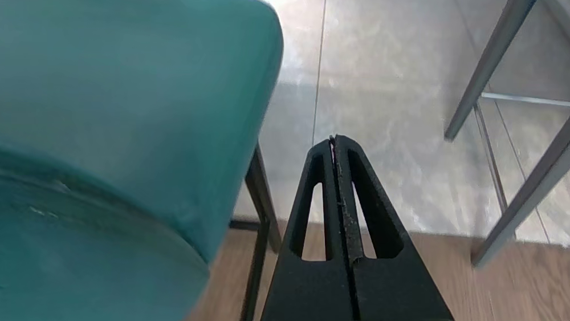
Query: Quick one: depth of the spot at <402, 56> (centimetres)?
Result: Approx. 141.9 cm.
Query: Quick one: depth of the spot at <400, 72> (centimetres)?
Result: Approx. 134.8 cm.
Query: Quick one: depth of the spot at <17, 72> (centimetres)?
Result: Approx. 28.7 cm.
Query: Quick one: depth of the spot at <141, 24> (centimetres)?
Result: Approx. 34.0 cm.
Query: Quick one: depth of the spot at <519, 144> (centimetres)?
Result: Approx. 111.8 cm.
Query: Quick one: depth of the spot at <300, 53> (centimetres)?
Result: Approx. 141.5 cm.
